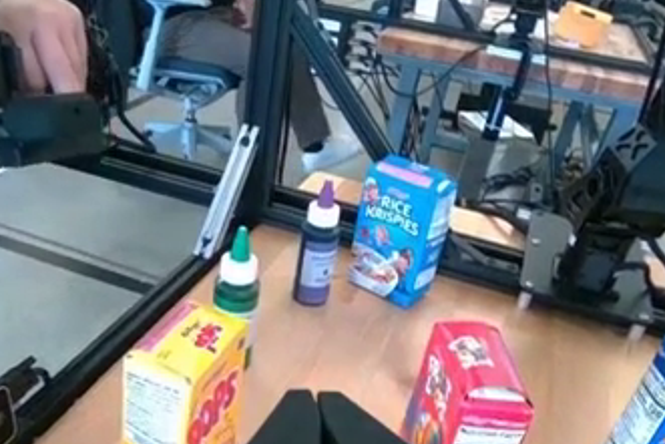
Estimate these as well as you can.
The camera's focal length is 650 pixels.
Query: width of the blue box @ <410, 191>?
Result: roughly 8.2 centimetres
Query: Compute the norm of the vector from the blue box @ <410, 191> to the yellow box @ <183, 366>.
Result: roughly 33.1 centimetres
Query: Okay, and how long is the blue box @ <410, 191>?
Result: roughly 12.8 centimetres
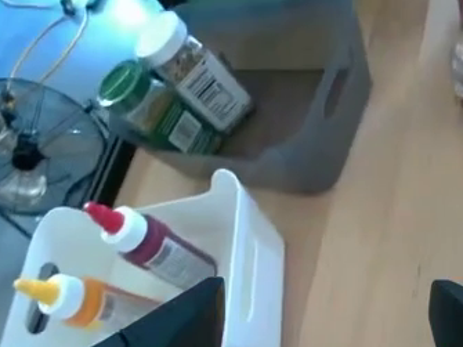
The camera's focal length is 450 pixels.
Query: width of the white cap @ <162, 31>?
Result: roughly 4.3 centimetres
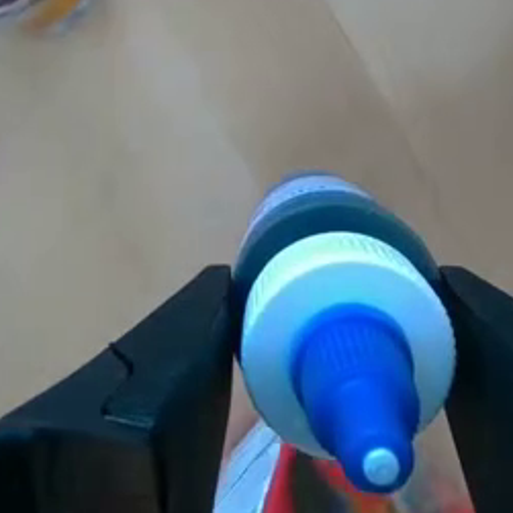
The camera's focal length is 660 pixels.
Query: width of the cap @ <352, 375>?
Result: roughly 1.2 centimetres
